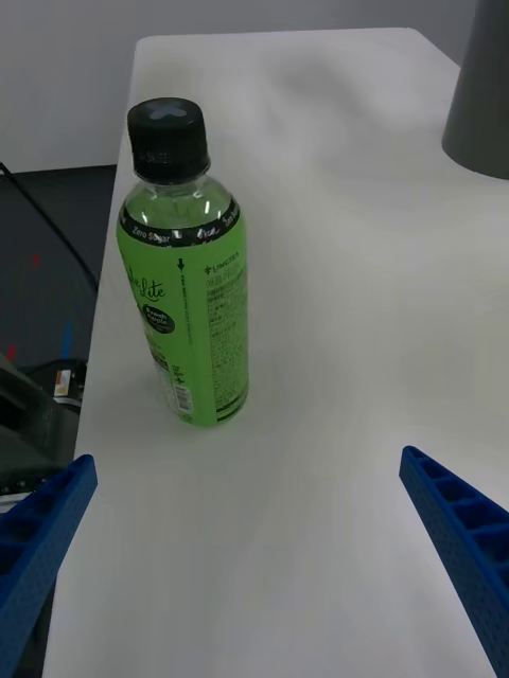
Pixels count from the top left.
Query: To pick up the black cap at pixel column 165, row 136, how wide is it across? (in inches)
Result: The black cap at pixel column 165, row 136: about 1.2 in.
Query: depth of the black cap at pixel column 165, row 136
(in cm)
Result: It's roughly 15.6 cm from the lens.
